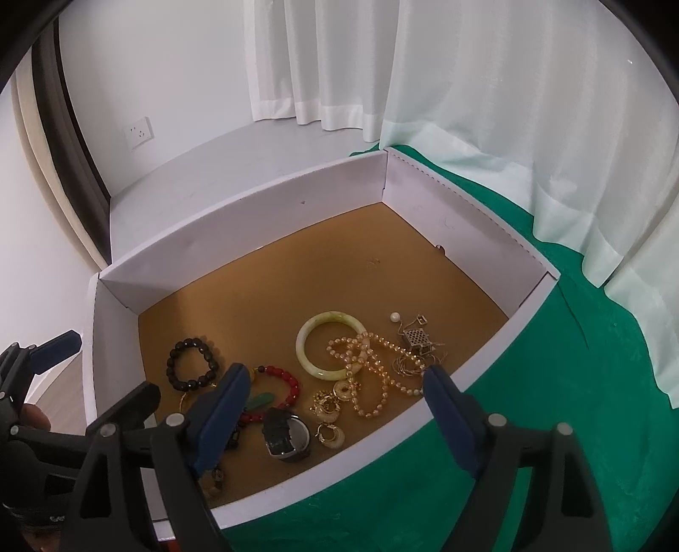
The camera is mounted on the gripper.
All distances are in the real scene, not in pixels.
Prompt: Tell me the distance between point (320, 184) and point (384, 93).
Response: 38.5cm.

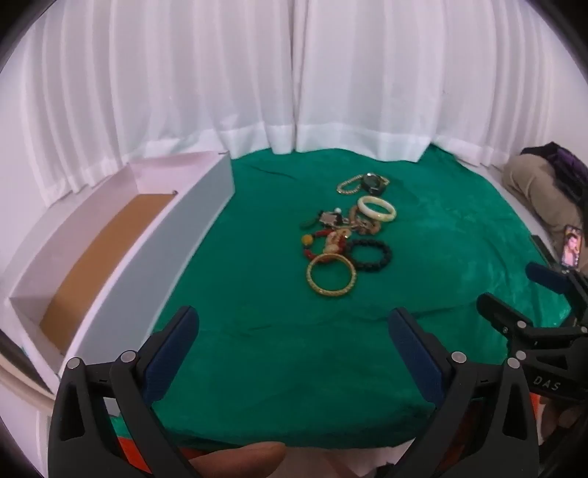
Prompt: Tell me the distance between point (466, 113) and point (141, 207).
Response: 111.3cm.

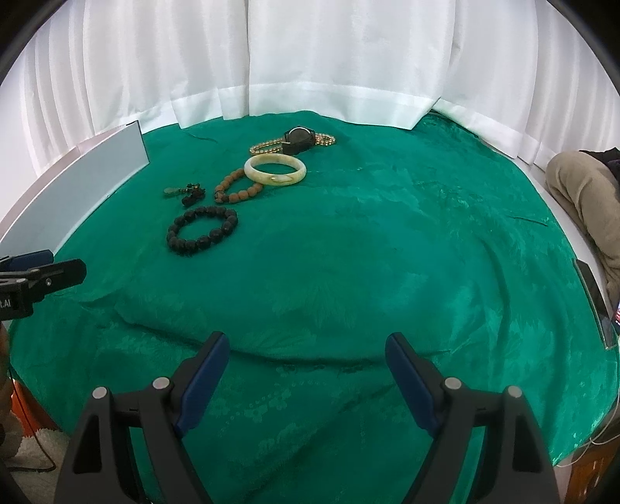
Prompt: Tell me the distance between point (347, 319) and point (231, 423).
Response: 9.7cm.

